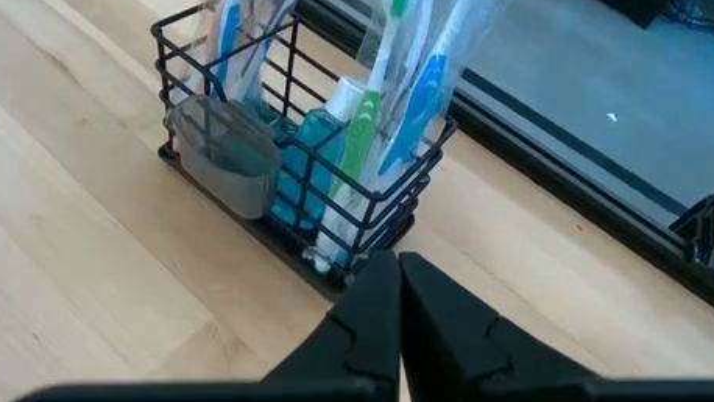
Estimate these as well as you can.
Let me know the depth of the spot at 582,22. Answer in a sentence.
The spot at 582,22 has a depth from the camera of 2.308 meters.
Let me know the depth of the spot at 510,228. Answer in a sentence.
The spot at 510,228 has a depth from the camera of 0.359 meters.
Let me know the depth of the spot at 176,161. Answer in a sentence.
The spot at 176,161 has a depth from the camera of 0.325 meters.
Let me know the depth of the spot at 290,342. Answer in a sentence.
The spot at 290,342 has a depth from the camera of 0.276 meters.
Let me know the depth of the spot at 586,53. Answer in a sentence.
The spot at 586,53 has a depth from the camera of 2.156 meters.
